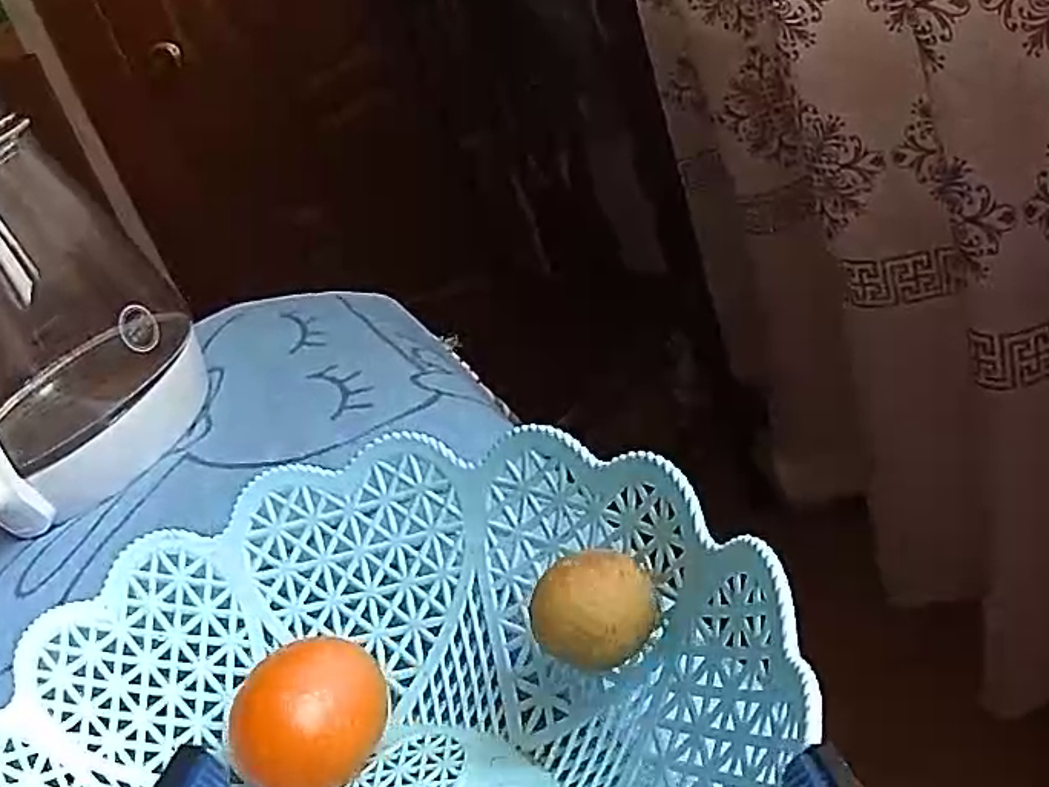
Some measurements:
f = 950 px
If a bug swapped left and right in a detector, which object would it wrongly call the left one, the big orange at (307,715) or the yellowish-brown fruit at (597,611)?
1: the big orange
2: the yellowish-brown fruit
=> 2: the yellowish-brown fruit
Of the big orange at (307,715) or the yellowish-brown fruit at (597,611), which would a left-moving sweep hit last?
1: the big orange
2: the yellowish-brown fruit
=> 1: the big orange
